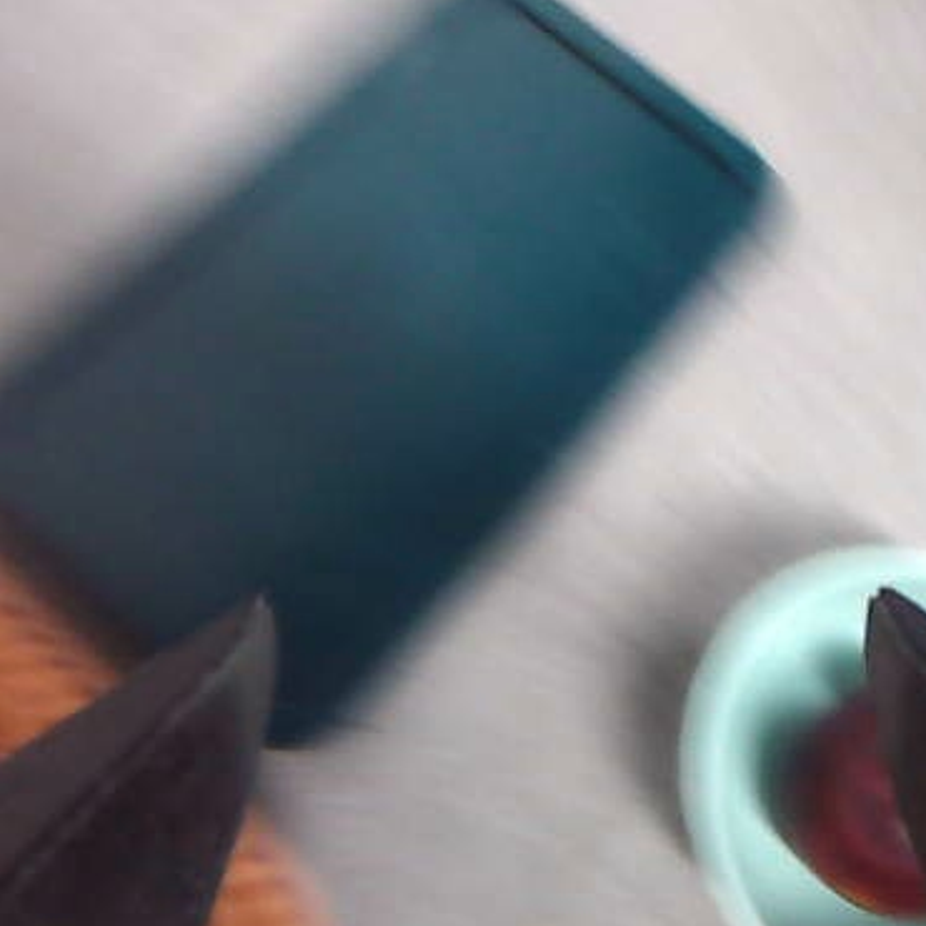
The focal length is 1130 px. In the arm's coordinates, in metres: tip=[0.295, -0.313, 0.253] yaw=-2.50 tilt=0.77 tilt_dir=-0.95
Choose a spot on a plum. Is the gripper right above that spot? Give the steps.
Plum: pixel (874, 817)
Where the gripper would land: (562, 772)
Error right in the image ~ 0.079 m
Error up in the image ~ -0.013 m
Image right, in the arm's axes = (cos(yaw), sin(yaw)) = (cos(-2.50), sin(-2.50)) = (-0.801, -0.598)
Image up, in the arm's axes = (-sin(yaw), cos(yaw)) = (0.598, -0.801)
Move = error right * image right + error up * image up = 0.079 * (-0.801, -0.598) + (-0.013) * (0.598, -0.801) = (-0.071, -0.037) m
New position = tip + move = (0.295, -0.313) + (-0.071, -0.037) = (0.224, -0.350) m
Length of the move = sqrt((-0.071)**2 + (-0.037)**2) = 0.080 m
Lined up (within 0.02 m)? 0.080 >= 0.02, so no
